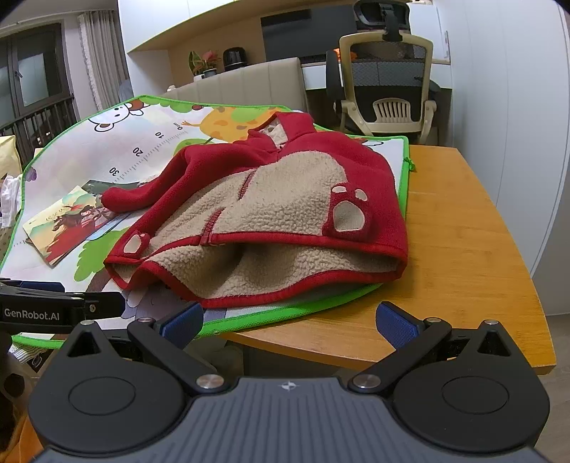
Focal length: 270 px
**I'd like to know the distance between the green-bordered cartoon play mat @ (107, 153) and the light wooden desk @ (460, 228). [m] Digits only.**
0.881

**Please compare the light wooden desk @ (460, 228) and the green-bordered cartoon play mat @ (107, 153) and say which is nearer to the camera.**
light wooden desk

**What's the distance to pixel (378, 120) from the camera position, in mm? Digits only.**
1137

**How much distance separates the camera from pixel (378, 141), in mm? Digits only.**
570

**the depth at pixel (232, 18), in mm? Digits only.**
1510

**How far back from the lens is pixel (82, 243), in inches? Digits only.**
14.8

